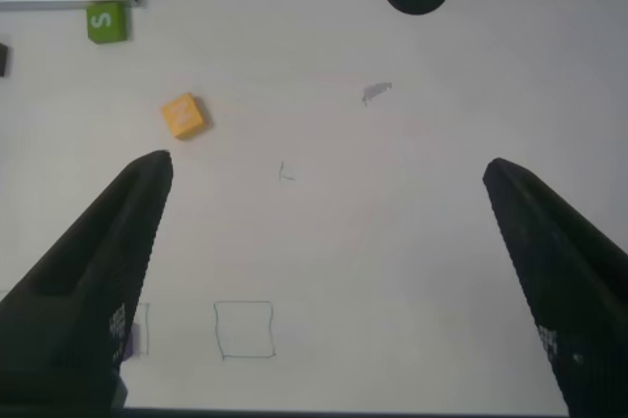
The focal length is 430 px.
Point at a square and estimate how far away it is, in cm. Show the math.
Location: (243, 317)
Edges: (243, 302), (245, 357)
Size in the image = sqrt((245 - 243)^2 + (357 - 302)^2) = 55 px
True size: about 4.7 cm
Depth = focal length * true size / size in the image = 430 * 4.7 / 55 = 36.7 cm
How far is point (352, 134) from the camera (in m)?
0.368
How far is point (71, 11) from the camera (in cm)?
39.2
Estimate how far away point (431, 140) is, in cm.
36.3
